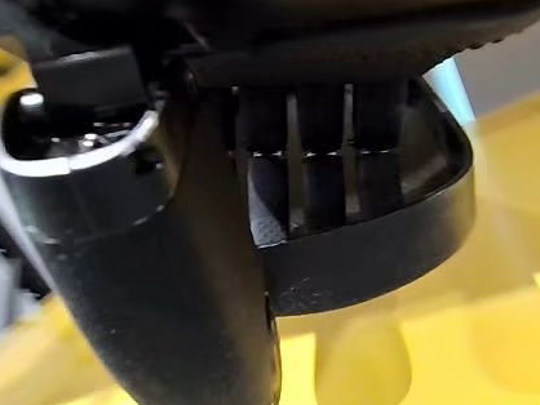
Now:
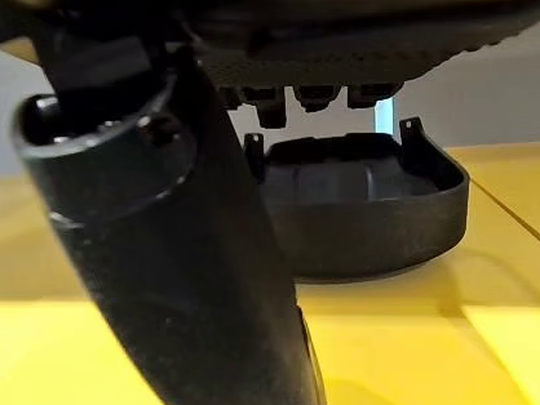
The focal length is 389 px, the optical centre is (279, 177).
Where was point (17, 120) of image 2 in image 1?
on the gripper
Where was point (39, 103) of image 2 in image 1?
on the gripper
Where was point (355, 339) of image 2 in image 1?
out of view
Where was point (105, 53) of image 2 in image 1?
on the gripper
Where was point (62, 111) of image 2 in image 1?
on the gripper
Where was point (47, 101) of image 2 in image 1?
on the gripper
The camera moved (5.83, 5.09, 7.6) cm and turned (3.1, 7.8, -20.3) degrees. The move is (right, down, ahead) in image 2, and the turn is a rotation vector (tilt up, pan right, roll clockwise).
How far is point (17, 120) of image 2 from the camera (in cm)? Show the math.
Same point in image 1: it moves with the camera, so can't triangulate
Depth by eye ~ 5.4 cm
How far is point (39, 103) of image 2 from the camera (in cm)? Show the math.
Same point in image 1: it moves with the camera, so can't triangulate
Depth by eye ~ 5.5 cm
